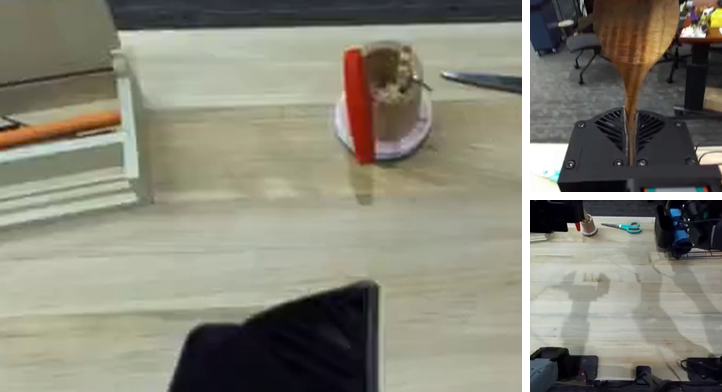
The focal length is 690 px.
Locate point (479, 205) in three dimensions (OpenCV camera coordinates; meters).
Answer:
(0.173, 0.007, 0.530)

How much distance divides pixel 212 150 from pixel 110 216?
0.096 metres

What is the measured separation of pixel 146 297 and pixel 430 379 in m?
0.216

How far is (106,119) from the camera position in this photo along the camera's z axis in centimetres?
58.9

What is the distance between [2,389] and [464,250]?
344 mm

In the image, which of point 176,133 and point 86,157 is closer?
point 86,157

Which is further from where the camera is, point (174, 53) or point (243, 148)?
point (174, 53)

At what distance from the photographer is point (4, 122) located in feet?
1.997

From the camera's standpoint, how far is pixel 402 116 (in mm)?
523

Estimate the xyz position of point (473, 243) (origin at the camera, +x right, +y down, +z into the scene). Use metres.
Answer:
(0.164, 0.036, 0.515)

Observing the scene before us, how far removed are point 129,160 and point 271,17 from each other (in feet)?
4.451

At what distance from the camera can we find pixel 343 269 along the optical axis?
0.517 m

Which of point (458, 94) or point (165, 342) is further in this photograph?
point (458, 94)

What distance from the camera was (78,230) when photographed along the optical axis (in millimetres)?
561

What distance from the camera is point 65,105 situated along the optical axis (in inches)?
23.98

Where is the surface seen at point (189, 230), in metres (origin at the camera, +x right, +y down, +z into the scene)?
(-0.053, 0.027, 0.550)

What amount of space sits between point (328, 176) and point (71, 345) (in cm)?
22.8

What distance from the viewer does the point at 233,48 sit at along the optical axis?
2.088 feet

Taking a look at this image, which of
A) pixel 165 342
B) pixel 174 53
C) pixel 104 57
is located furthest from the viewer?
pixel 174 53

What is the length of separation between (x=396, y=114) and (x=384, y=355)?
18.0 centimetres

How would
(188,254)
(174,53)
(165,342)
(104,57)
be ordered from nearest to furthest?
(165,342), (188,254), (104,57), (174,53)

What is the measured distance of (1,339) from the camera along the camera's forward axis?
1.719ft

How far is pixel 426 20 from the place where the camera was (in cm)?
176.3
